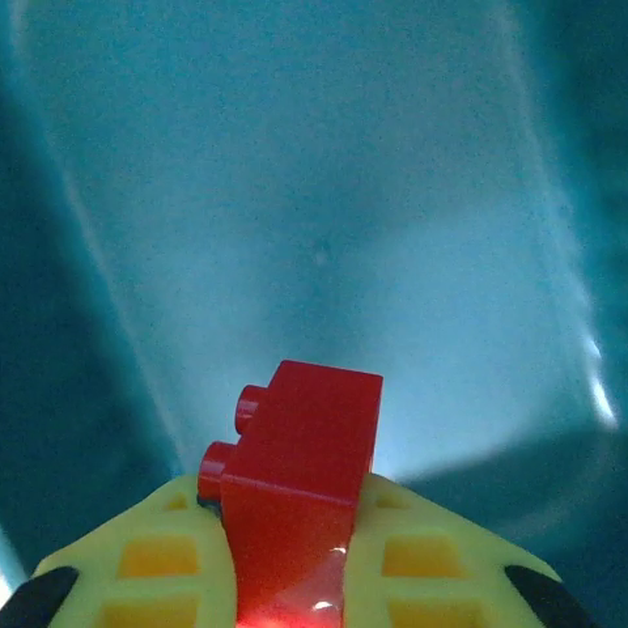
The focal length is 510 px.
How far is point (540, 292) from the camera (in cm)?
14.6
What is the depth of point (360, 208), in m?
0.14
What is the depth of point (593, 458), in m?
0.15
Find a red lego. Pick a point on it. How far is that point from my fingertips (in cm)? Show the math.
Where the fingertips would meet: pixel (289, 509), depth: about 9.3 cm
Red lego: pixel (287, 484), depth: about 7.0 cm
Forward = object depth - fingertip depth = 7.0 - 9.3 = -2.3 cm
Right of the fingertips: about -0.1 cm
Down from the fingertips: about -1.2 cm
Total distance = sqrt(forward^2 + right^2 + down^2) = sqrt((-2.3)^2 + (-0.1)^2 + (-1.2)^2) = 2.6 cm
